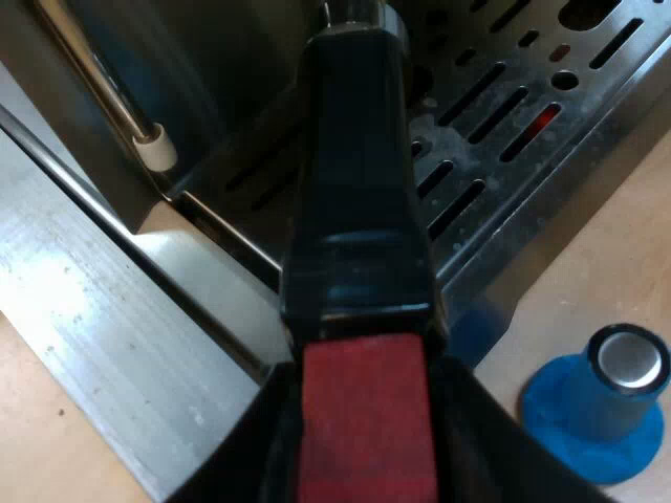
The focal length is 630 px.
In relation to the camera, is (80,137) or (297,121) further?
(297,121)

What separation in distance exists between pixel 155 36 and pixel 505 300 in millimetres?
159

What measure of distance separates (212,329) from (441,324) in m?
0.151

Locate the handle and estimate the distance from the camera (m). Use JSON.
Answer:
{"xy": [362, 199], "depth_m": 0.114}

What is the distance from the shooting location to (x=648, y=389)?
0.188 metres

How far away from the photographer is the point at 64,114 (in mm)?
219

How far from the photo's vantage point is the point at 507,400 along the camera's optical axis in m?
0.260

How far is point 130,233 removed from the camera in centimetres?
26.6

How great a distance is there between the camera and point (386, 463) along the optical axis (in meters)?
0.091

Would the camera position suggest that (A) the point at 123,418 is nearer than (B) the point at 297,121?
Yes

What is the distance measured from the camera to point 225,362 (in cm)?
23.2

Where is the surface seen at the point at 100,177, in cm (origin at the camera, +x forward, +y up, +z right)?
(24.2, 3.4, -9.2)

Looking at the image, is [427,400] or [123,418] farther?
[123,418]

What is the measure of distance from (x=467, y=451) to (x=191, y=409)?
158mm

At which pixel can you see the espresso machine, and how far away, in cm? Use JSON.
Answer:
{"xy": [571, 136], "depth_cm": 25.2}

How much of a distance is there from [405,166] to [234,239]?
14.4 centimetres

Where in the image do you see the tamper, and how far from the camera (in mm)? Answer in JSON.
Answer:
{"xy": [603, 409], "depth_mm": 202}

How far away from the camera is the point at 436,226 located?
24.3 centimetres

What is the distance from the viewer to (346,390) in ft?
0.320

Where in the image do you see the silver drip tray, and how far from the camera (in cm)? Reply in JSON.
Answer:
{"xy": [603, 94], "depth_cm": 26.0}

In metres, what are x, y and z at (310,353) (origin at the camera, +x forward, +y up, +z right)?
(0.101, -0.014, -0.005)

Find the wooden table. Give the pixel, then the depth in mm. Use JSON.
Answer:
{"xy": [629, 262], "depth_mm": 284}
